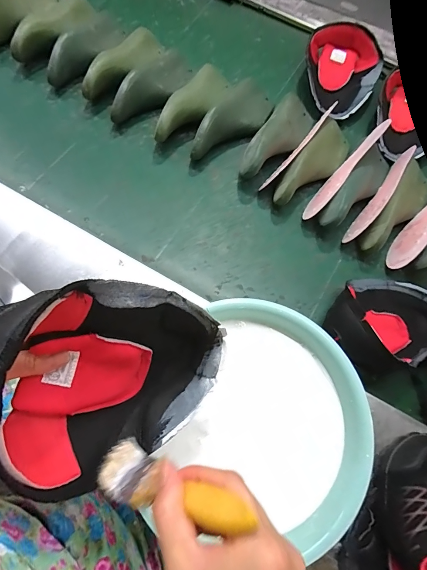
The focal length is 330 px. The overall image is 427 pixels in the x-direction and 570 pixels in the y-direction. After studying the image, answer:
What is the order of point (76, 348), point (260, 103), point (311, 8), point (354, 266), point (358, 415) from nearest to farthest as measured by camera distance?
point (76, 348) < point (358, 415) < point (354, 266) < point (260, 103) < point (311, 8)

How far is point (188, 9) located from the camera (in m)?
0.889

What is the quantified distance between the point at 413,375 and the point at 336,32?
30.76 inches

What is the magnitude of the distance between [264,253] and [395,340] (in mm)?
278

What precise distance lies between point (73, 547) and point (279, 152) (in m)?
0.697

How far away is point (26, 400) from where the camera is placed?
26.8 centimetres

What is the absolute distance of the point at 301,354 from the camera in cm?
47.9

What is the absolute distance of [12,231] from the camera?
1.943 ft

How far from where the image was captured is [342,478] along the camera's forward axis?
0.407 meters

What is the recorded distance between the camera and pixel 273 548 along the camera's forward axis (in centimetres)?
17.1

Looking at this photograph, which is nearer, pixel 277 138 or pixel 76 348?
pixel 76 348

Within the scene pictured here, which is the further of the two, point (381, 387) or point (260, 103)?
point (260, 103)

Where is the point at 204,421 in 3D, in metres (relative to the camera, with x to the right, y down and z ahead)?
(-0.012, 0.177, 0.427)

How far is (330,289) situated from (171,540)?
527 mm

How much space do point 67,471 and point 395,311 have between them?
0.570 metres

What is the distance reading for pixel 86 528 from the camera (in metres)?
0.337

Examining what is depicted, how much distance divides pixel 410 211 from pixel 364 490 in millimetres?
515

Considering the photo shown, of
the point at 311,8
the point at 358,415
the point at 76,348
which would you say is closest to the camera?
the point at 76,348

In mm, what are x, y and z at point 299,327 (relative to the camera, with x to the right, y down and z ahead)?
(121, 59, 463)

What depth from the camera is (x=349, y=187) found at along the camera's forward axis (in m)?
0.625

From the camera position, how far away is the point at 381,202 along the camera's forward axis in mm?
622

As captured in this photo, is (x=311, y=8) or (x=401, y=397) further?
(x=311, y=8)

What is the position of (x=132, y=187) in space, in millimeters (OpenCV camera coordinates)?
(-168, -201, 678)
